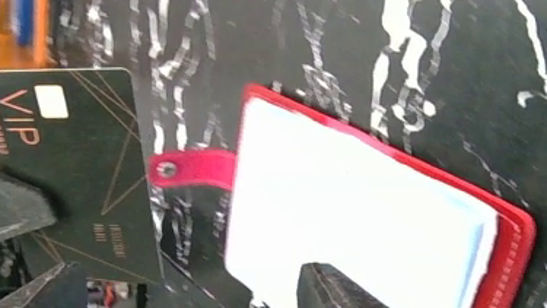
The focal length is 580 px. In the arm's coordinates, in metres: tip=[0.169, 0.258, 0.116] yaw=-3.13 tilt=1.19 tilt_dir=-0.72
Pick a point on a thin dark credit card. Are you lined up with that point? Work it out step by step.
Thin dark credit card: at (63, 126)
Going straight down, the gripper lands at: (443, 228)
Gap right in the picture ~ -0.059 m
Gap up in the picture ~ 0.034 m
Picture right, in the arm's axes = (cos(yaw), sin(yaw)) = (cos(-3.13), sin(-3.13)) = (-1.000, -0.012)
Picture up, in the arm's axes = (-sin(yaw), cos(yaw)) = (0.012, -1.000)
Move = gap right * picture right + gap up * picture up = -0.059 * (-1.000, -0.012) + 0.034 * (0.012, -1.000) = (0.059, -0.033) m
Target = tip + move = (0.169, 0.258) + (0.059, -0.033) = (0.228, 0.225) m
Length of the move = sqrt(0.059**2 + (-0.033)**2) = 0.068 m
Lined up (within 0.02 m)? 0.068 >= 0.02, so no
